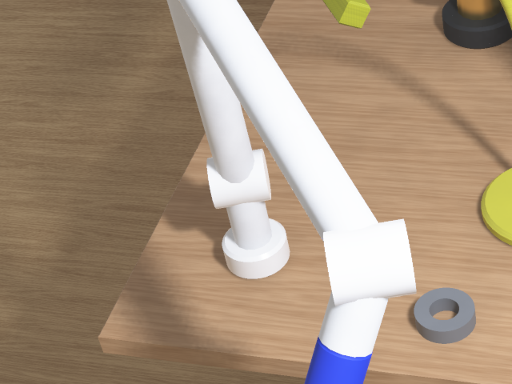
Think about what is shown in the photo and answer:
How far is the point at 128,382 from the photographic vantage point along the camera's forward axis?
105.22 inches

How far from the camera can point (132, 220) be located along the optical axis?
10.010 ft

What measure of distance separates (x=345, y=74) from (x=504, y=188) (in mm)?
344

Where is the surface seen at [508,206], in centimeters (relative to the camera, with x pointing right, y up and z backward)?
(28.9, -1.6, -153.2)

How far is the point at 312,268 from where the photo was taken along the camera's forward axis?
1538 millimetres

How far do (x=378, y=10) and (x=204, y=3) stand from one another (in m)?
0.78

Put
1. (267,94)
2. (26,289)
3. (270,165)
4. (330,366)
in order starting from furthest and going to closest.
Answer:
(26,289), (270,165), (267,94), (330,366)

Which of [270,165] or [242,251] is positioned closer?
[242,251]

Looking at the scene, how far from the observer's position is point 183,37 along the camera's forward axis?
1.30m

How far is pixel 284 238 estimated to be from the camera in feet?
5.04

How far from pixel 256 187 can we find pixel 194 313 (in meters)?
0.17

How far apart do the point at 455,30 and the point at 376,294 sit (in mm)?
864

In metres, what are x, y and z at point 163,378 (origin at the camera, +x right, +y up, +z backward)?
(-0.184, -0.371, -2.664)

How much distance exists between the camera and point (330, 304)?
1.03 m

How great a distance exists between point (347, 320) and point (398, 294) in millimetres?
43

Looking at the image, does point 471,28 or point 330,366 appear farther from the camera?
point 471,28

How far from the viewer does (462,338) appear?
4.642 ft

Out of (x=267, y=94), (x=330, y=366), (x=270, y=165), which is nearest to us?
(x=330, y=366)

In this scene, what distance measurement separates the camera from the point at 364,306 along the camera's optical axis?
3.311 ft

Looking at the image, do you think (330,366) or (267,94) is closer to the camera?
(330,366)

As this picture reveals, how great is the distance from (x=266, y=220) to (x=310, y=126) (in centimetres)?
44.5

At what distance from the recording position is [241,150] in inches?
56.14

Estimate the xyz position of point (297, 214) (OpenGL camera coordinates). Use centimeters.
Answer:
(5.0, -2.6, -161.4)
